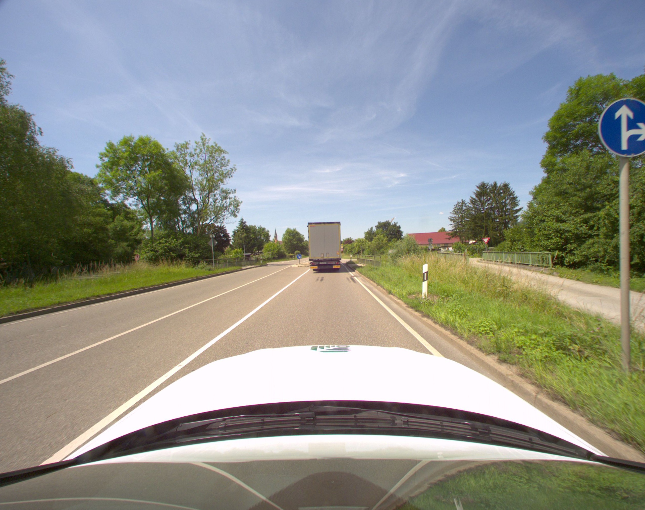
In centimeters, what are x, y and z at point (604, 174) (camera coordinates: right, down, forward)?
(1903, -532, 1656)

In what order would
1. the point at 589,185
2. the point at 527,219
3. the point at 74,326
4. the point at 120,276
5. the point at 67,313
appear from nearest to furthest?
the point at 74,326 → the point at 67,313 → the point at 120,276 → the point at 589,185 → the point at 527,219

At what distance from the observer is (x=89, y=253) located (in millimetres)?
34340

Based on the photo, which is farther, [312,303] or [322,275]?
[322,275]

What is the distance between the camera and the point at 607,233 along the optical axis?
1257cm

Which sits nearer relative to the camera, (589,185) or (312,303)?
(312,303)

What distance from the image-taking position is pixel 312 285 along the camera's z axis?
38.3ft

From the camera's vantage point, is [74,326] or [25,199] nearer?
[74,326]

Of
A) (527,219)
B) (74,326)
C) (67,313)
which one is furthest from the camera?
(527,219)

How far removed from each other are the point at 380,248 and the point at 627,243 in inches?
1737

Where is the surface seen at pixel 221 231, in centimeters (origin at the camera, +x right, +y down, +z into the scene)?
(-3391, -696, 7773)

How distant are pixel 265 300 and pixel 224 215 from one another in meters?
29.9

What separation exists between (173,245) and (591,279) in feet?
93.9

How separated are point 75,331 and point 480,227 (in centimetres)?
9240

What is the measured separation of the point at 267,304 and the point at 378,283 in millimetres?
5152

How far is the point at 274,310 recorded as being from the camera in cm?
669

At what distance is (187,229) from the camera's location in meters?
36.9

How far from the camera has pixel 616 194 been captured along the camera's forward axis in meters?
15.5

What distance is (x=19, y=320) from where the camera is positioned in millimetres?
6289

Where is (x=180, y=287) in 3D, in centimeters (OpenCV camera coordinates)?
(-748, 170, 1232)

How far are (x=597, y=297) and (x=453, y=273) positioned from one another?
5.39m

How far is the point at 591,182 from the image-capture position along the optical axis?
16.4 m

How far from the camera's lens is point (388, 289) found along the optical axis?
863 centimetres
